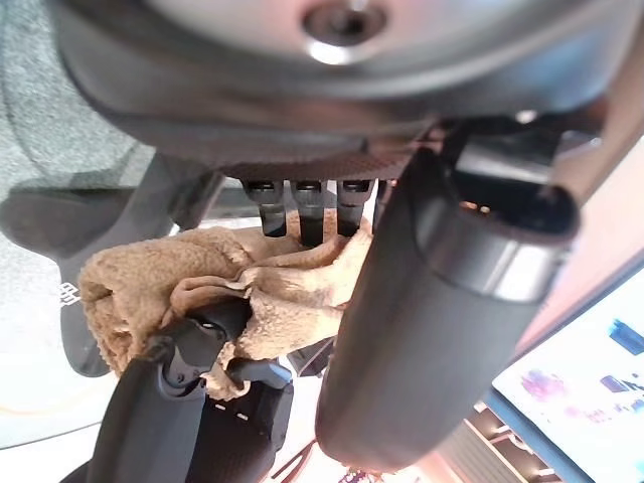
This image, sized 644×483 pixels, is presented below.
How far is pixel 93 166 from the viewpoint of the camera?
0.531 metres

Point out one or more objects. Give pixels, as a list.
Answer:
- cloth [202, 287]

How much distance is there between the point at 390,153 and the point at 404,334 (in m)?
0.041

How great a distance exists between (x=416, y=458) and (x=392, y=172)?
7.9 cm

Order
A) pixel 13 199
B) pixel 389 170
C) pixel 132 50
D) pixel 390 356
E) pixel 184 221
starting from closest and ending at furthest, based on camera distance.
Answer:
1. pixel 132 50
2. pixel 390 356
3. pixel 389 170
4. pixel 184 221
5. pixel 13 199

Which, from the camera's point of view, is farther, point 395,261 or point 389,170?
point 389,170

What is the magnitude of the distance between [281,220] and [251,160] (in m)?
0.083

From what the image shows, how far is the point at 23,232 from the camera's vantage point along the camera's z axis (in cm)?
48.2

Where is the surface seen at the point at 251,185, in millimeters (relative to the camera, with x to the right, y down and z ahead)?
(-36, -29, 126)

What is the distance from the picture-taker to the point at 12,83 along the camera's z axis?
40.5cm

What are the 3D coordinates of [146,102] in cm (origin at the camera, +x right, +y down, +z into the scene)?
(-3.3, -2.6, 5.2)

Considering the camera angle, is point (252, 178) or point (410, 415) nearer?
point (410, 415)

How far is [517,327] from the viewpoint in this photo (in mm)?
57

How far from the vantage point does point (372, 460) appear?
0.273ft

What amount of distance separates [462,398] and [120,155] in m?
0.673

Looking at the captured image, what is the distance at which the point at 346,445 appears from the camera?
0.273ft

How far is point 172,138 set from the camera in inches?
2.38

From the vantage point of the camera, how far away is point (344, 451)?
85mm
